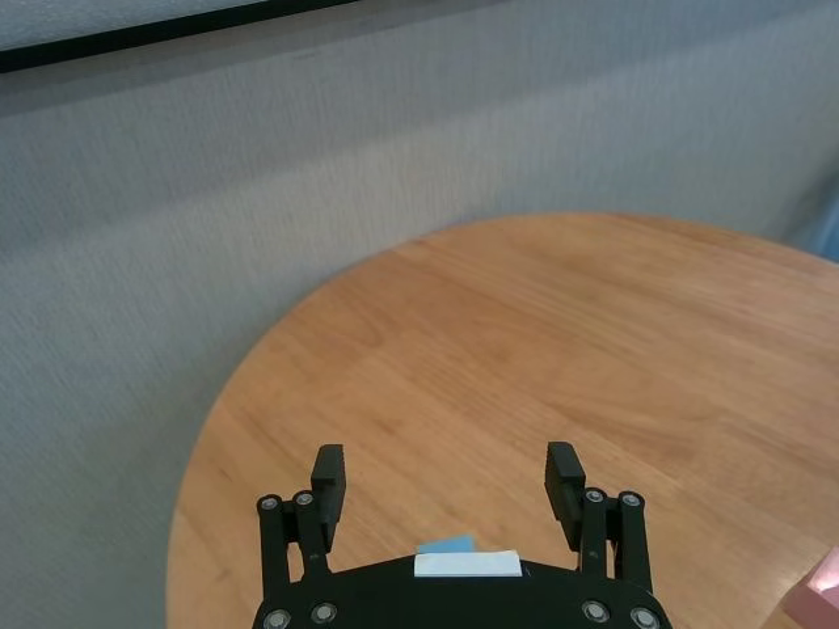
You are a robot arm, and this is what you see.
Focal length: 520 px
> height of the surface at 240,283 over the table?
2.7cm
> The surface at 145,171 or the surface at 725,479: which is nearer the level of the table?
the surface at 725,479
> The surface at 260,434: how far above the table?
0.0cm
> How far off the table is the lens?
29.9cm
